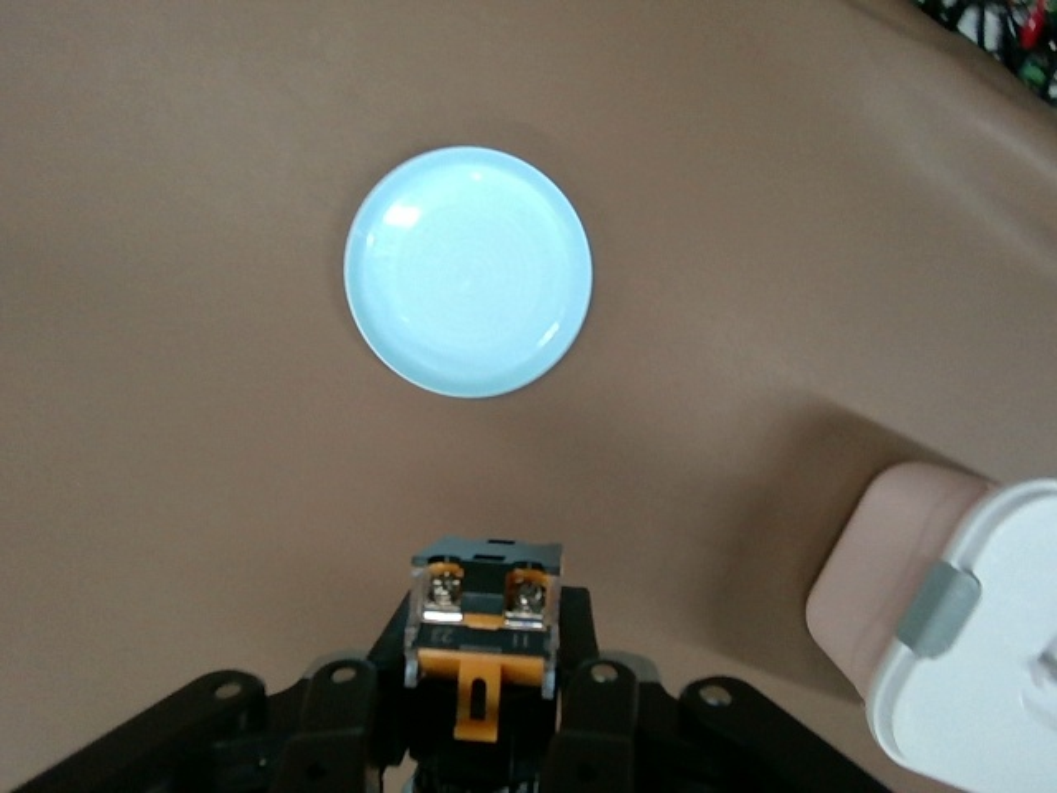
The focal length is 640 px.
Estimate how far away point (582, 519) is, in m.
0.554
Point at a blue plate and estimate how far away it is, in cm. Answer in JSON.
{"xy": [468, 255], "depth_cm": 49.1}
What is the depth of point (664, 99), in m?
0.497
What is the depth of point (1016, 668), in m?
0.462
